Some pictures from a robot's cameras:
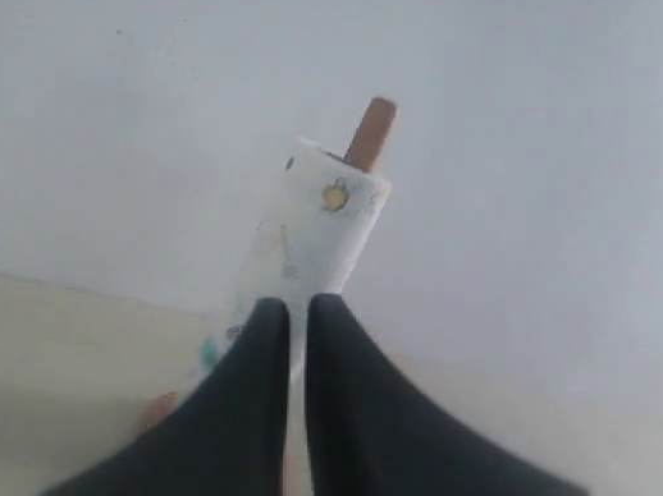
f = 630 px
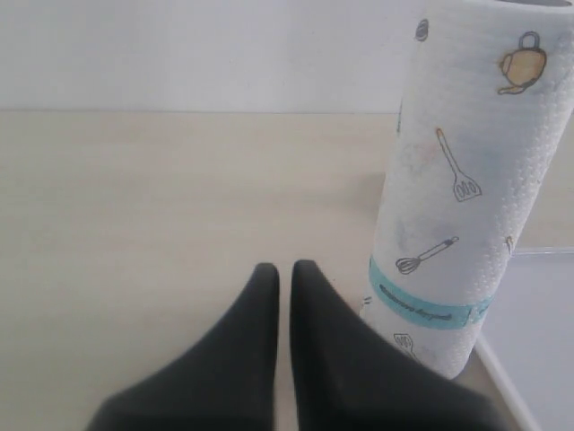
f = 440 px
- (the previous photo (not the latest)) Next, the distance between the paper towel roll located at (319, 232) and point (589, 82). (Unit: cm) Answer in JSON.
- {"result_cm": 53.2}
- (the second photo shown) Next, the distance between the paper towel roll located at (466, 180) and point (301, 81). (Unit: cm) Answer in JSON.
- {"result_cm": 47.7}
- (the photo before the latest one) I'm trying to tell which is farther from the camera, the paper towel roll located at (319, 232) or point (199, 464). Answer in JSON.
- {"result": "paper towel roll located at (319, 232)"}
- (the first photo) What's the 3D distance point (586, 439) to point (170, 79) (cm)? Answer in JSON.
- {"result_cm": 81.5}
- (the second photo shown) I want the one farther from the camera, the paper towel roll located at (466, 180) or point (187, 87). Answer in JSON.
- {"result": "point (187, 87)"}
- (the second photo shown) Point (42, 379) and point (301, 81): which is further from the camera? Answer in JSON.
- {"result": "point (301, 81)"}
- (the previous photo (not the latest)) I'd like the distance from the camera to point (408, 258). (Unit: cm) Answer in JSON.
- {"result_cm": 84.9}
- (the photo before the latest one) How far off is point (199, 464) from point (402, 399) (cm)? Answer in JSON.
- {"result_cm": 3.0}
